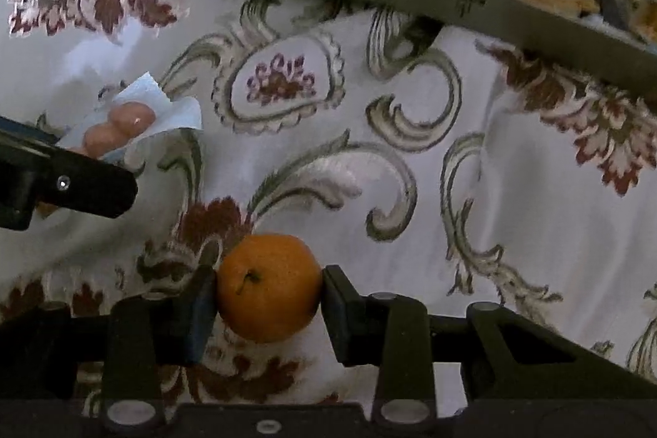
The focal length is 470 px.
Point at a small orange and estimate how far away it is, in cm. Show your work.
Location: (269, 282)
Opposite edges: (265, 342), (272, 233)
Apparent span = √((272 - 265)² + (342 - 233)²) = 109 px
Physical span ≈ 3.3 cm
Depth = focal length × physical span / apparent span = 470 × 3.3 / 109 = 14.2 cm
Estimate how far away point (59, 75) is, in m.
0.260
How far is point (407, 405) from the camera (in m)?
0.057
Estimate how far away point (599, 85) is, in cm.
21.3
